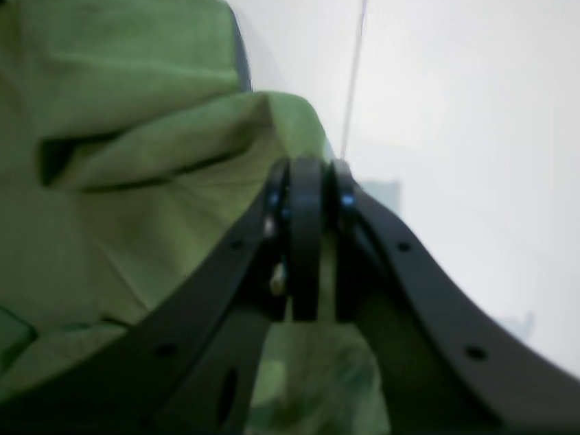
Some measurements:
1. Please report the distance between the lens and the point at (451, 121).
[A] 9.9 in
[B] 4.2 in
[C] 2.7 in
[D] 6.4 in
D
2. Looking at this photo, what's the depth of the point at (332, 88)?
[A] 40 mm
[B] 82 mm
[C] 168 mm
C
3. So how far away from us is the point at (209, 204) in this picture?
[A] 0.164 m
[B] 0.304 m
A
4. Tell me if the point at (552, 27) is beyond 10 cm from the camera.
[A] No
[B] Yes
B
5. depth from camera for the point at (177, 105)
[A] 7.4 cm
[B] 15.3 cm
B
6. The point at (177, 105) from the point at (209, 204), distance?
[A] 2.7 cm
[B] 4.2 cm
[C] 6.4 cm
B
